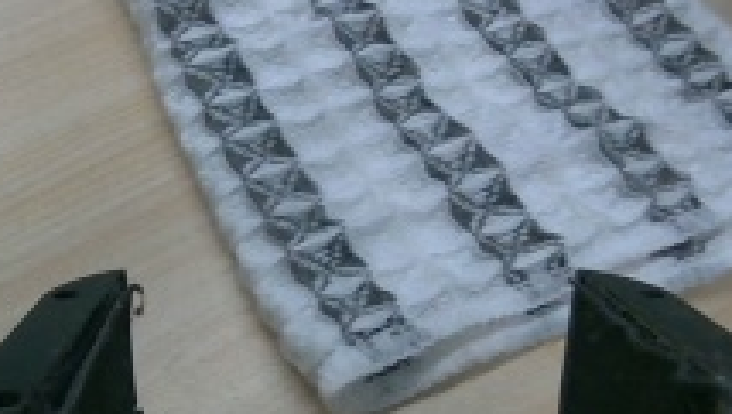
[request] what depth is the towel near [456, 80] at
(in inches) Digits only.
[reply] 6.8
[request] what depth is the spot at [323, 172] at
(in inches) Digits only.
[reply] 5.9
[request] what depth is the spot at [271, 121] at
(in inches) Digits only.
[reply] 6.1
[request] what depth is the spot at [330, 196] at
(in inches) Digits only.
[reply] 5.8
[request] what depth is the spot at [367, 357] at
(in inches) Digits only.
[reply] 5.0
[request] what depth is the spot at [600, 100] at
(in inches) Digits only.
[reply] 6.9
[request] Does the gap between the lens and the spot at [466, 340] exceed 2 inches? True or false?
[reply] true
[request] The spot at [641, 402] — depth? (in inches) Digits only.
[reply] 3.1
